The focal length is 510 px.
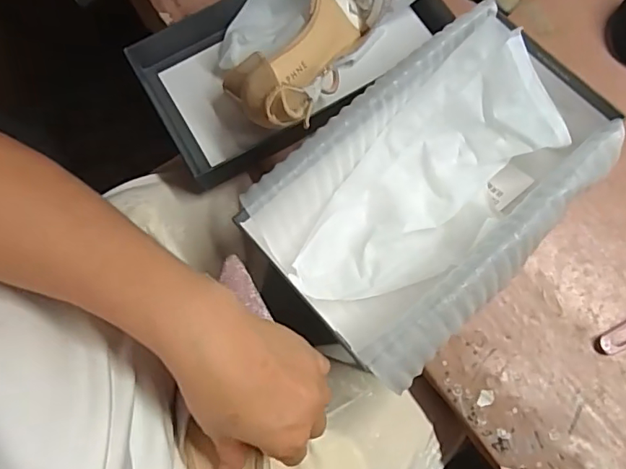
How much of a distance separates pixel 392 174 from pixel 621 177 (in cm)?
24.0

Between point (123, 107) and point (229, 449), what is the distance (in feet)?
3.805

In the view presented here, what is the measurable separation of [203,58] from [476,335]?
40.1 centimetres

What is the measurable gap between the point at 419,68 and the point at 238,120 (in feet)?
0.646

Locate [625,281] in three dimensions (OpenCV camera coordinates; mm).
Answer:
(294, 44, 443)

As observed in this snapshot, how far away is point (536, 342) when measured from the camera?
441mm

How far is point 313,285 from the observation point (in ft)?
1.436

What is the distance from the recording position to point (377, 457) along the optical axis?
456 millimetres

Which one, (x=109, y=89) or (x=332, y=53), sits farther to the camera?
(x=109, y=89)

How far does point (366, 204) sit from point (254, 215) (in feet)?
0.324

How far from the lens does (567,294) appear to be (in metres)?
0.447

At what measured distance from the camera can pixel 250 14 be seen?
1.788 feet

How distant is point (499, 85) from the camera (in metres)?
0.420

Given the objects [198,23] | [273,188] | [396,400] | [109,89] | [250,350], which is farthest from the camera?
[109,89]

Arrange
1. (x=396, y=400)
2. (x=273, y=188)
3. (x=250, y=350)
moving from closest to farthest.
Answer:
(x=250, y=350) < (x=273, y=188) < (x=396, y=400)

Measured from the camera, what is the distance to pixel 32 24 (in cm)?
116.6

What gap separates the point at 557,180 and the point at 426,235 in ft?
0.402

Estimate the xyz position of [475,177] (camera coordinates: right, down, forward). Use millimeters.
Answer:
(147, -52, 439)

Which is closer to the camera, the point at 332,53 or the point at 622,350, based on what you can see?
the point at 622,350

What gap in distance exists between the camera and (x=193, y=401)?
307 mm

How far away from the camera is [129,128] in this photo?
1.362 m

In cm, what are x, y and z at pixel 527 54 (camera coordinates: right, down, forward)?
(18.9, -16.0, 41.8)

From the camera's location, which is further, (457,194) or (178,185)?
(178,185)
